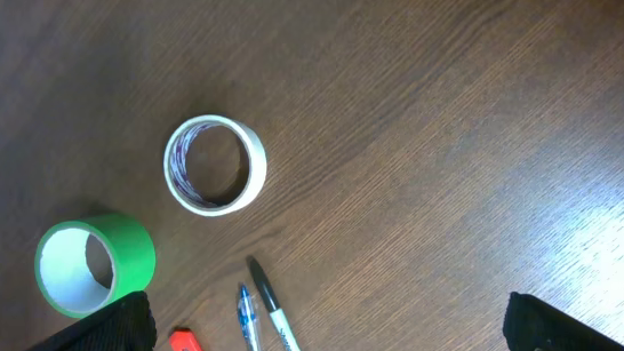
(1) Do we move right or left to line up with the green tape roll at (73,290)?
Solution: left
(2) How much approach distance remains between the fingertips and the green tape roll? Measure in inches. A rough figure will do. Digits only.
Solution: 8
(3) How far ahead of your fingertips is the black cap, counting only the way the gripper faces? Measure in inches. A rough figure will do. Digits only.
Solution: 8
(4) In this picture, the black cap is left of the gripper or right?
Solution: left
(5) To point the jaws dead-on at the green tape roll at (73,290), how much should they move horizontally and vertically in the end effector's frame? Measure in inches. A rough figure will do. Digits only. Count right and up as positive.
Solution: -10, -7
